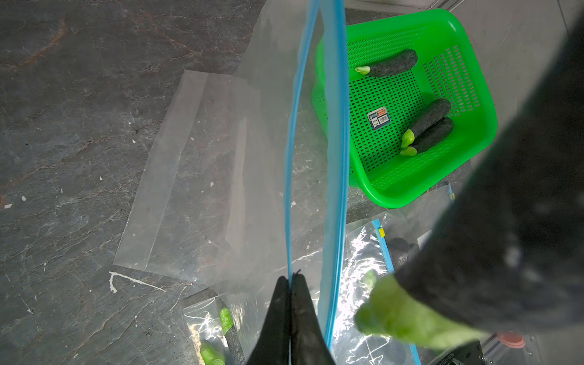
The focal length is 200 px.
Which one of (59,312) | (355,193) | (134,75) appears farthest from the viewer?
(355,193)

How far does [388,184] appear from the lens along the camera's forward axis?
35.7 cm

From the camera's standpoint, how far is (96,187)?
25.8cm

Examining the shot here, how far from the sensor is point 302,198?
35.1cm

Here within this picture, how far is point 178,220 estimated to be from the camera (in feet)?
0.932

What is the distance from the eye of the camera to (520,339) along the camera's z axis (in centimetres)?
44.9

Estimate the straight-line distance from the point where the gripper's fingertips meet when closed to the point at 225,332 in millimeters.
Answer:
254

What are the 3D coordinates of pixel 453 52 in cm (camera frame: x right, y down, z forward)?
(34.3, -24.0, 42.9)

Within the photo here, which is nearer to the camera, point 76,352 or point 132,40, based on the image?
point 76,352

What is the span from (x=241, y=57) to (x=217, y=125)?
0.120 m

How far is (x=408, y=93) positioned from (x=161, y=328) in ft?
1.970

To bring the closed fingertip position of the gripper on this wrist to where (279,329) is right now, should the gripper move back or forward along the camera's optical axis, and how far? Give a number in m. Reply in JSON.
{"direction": "back", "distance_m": 0.031}

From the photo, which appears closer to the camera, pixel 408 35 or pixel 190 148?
pixel 190 148

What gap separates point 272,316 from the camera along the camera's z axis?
0.070 metres

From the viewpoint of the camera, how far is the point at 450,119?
1.481 ft

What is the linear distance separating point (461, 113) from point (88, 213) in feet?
2.217

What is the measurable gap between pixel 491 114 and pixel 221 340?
61.2 centimetres

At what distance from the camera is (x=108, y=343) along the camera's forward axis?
0.802 ft

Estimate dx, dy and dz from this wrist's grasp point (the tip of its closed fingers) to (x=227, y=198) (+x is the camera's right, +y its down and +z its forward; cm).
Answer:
(-9.6, -1.7, 21.4)

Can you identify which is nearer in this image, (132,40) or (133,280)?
(133,280)

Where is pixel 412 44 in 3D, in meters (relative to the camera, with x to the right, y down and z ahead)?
(0.265, -0.266, 0.444)

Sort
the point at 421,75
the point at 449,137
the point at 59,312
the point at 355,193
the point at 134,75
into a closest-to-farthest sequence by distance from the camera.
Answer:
the point at 59,312 < the point at 134,75 < the point at 355,193 < the point at 449,137 < the point at 421,75

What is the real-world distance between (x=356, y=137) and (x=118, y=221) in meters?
0.397

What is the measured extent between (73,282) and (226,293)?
17.7cm

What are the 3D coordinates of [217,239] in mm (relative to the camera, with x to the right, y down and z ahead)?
(-107, 88, 298)

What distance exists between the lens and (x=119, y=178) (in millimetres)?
267

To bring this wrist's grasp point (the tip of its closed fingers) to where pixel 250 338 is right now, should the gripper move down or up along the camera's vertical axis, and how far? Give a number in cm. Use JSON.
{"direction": "down", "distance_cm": 16.7}
